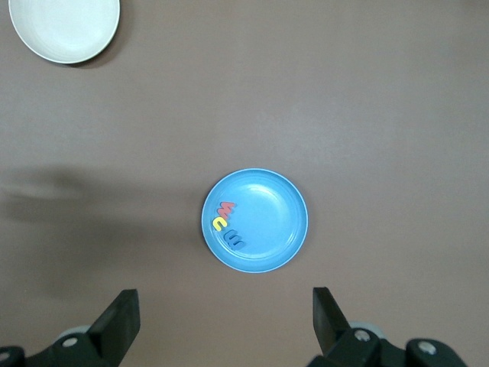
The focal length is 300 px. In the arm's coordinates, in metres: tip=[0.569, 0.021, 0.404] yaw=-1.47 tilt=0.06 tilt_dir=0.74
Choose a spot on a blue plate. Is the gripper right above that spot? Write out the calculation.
Blue plate: at (255, 210)
Where the gripper would land: (246, 202)
Offset right in the image ≈ 0.017 m
Offset up in the image ≈ -0.017 m
Image right, in the arm's axes = (cos(yaw), sin(yaw)) = (cos(-1.47), sin(-1.47)) = (0.101, -0.995)
Image up, in the arm's axes = (-sin(yaw), cos(yaw)) = (0.995, 0.101)
Move = offset right · image right + offset up · image up = 0.017 · (0.101, -0.995) + (-0.017) · (0.995, 0.101) = (-0.015, -0.019) m
Goal = tip + move = (0.569, 0.021) + (-0.015, -0.019) = (0.554, 0.002) m
Distance to move = √((-0.015)² + (-0.019)²) = 0.024 m
Lined up (within 0.02 m)? 0.024 ≥ 0.02, so no
